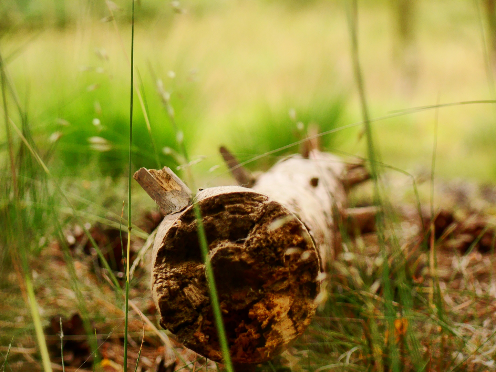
the tall grass stalk seen at (70,204) depth from viewpoint (meters): 0.355
the pointed wood splinter seen at (164,188) measured width (meters): 0.029
camera range to the pointed wood splinter seen at (164,188) (meters): 0.388
Distance (the fallen log seen at (247,253), the pointed wood splinter seen at (164,188)) (meters): 0.092
